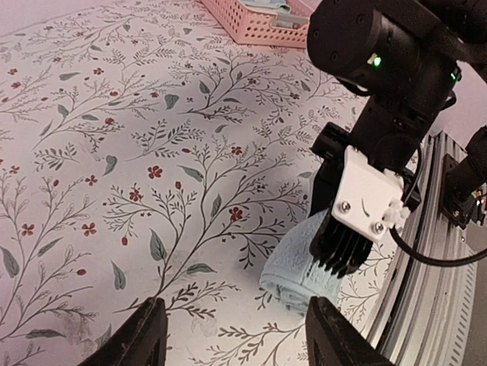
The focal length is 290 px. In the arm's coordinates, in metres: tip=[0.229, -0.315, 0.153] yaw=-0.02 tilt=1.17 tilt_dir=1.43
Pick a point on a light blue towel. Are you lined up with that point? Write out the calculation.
Light blue towel: at (292, 275)
Going straight down, the gripper lands at: (184, 343)
Gap right in the image ≈ 0.067 m
Gap up in the image ≈ 0.046 m
Image right, in the arm's axes = (cos(yaw), sin(yaw)) = (cos(-0.02), sin(-0.02)) = (1.000, -0.020)
Image up, in the arm's axes = (-sin(yaw), cos(yaw)) = (0.020, 1.000)
Move = gap right × image right + gap up × image up = 0.067 × (1.000, -0.020) + 0.046 × (0.020, 1.000) = (0.068, 0.045) m
Target = tip + move = (0.229, -0.315) + (0.068, 0.045) = (0.297, -0.270) m
Distance to move = √(0.068² + 0.045²) = 0.082 m
Lined up (within 0.02 m)? 0.082 ≥ 0.02, so no
